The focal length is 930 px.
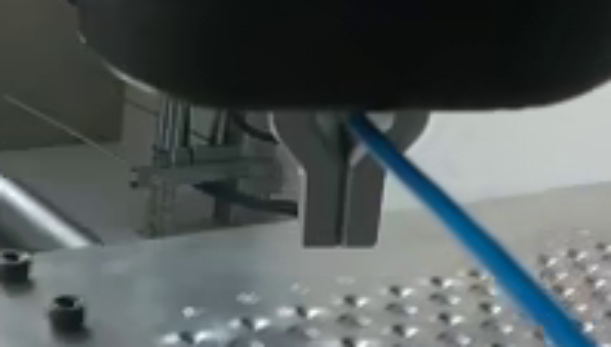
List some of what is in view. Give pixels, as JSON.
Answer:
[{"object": "cable", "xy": [532, 317]}]

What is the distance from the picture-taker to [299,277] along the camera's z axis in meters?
0.288

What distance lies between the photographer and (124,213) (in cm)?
218.2

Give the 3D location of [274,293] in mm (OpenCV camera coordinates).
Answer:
(-9, 35, 273)

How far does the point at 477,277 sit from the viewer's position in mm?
317

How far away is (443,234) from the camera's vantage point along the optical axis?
0.353 metres

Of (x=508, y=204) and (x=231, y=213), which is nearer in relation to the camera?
(x=508, y=204)

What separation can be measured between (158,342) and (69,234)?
0.452ft

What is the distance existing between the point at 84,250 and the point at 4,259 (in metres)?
0.030

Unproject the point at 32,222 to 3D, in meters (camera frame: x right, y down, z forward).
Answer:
(-0.110, 0.020, 0.371)

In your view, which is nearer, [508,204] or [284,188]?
[508,204]

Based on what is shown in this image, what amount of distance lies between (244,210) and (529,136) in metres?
0.929

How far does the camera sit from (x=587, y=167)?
4.464 feet

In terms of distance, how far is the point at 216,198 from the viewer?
2169 millimetres

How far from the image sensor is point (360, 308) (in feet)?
0.898

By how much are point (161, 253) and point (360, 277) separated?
0.064 metres

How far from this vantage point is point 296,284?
283mm
